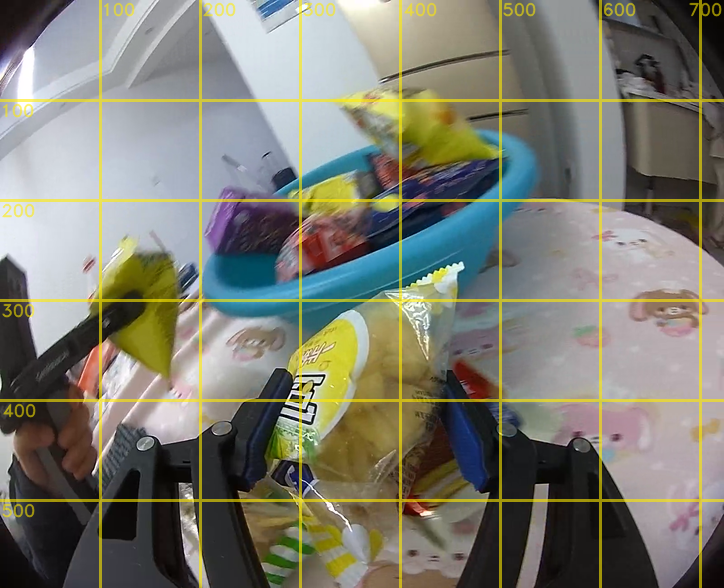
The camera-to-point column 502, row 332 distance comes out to 0.18 meters.
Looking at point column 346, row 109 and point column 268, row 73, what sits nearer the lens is point column 346, row 109.
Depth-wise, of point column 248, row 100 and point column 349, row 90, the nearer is point column 349, row 90.
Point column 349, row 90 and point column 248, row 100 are 2.35 meters apart.
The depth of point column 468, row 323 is 0.20 meters.
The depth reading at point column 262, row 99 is 1.41 meters.
